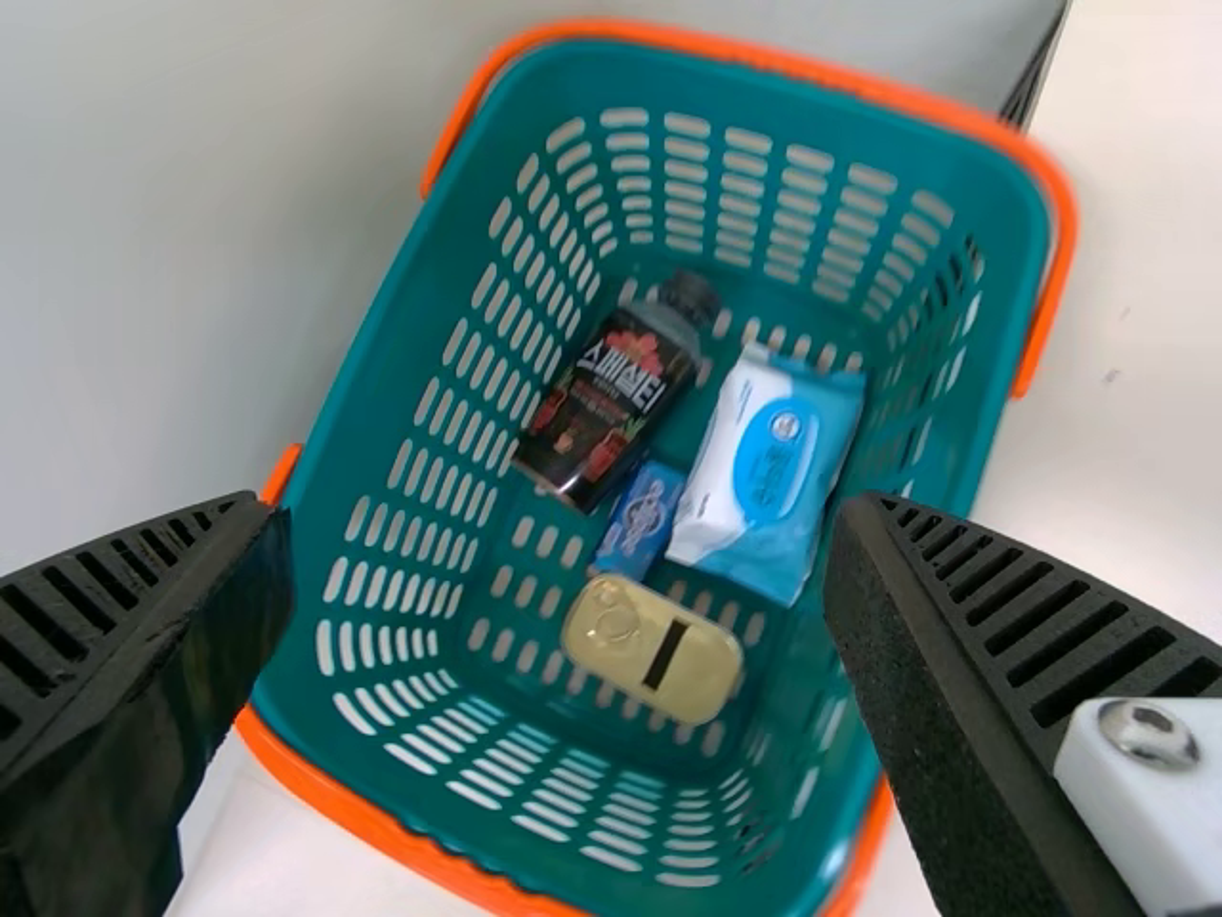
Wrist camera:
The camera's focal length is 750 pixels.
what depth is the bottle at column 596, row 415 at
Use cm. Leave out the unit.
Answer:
44.4
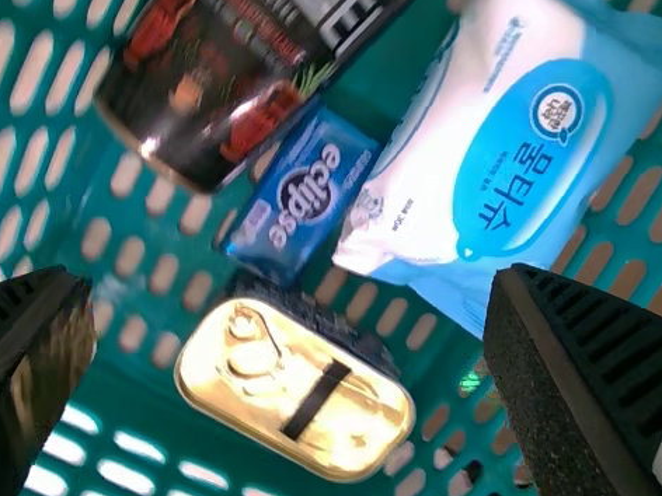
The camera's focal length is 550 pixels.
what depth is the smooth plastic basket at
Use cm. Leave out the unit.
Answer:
14.4
